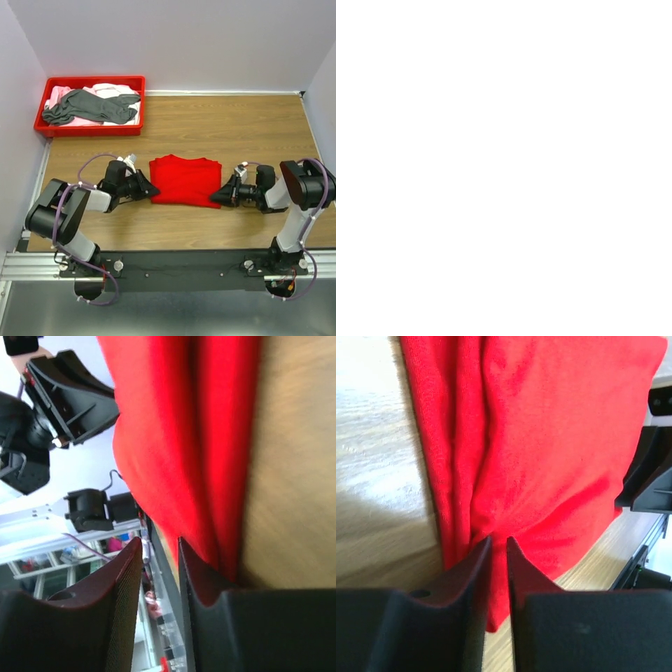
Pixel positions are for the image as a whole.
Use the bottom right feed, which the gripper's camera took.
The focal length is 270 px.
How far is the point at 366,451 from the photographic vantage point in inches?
3.90

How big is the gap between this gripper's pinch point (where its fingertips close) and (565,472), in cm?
7.3

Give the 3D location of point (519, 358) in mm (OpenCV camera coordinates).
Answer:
(7, -67, 127)

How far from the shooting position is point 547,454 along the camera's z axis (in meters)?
0.16

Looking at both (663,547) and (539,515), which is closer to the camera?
(539,515)

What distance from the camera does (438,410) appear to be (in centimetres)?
11.4

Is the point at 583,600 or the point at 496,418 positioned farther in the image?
the point at 496,418

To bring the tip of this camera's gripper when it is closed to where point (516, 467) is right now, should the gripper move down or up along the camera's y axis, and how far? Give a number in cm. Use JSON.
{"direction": "up", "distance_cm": 4.0}

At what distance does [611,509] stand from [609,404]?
9.9 cm

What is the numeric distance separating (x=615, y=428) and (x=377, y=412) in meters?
0.20

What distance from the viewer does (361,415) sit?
9.5cm

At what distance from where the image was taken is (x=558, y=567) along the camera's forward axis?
0.19 metres

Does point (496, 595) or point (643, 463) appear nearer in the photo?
point (496, 595)

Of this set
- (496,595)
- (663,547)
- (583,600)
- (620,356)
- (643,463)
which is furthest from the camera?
(663,547)

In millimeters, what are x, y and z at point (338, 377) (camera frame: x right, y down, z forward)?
(-53, -40, 88)

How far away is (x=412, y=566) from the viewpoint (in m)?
0.12

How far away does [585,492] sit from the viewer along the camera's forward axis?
0.709 ft

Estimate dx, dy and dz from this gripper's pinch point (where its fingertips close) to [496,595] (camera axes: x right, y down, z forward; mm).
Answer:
(0, 30, 3)

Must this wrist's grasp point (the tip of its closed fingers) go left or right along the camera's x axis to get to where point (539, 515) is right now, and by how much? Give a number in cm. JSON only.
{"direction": "right", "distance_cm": 2.6}

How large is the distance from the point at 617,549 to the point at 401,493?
1.231 feet

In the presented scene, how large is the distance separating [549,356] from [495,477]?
72 millimetres

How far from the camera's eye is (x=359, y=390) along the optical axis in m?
0.09

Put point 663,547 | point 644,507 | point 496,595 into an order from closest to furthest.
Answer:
point 496,595 < point 644,507 < point 663,547

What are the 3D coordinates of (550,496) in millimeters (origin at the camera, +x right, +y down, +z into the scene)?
(30, -5, 178)

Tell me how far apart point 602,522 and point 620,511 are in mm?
72

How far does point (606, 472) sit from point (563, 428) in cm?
8.4

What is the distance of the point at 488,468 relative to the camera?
130 mm
